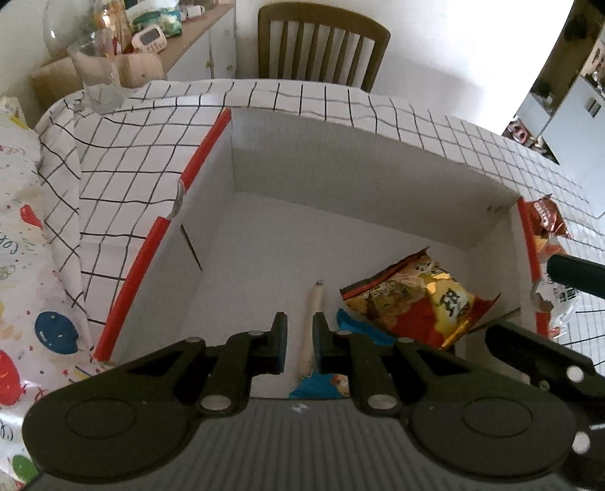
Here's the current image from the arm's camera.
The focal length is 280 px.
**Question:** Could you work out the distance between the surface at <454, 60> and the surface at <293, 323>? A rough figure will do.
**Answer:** 115 centimeters

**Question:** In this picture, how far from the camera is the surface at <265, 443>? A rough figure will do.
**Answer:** 4 centimeters

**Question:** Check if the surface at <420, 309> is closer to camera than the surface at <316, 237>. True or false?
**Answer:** true

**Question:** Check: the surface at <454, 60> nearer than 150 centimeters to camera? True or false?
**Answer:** true

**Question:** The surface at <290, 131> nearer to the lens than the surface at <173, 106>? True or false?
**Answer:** true

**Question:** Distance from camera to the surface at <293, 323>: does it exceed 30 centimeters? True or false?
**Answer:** false

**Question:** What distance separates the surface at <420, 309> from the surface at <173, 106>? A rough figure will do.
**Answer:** 41 centimeters

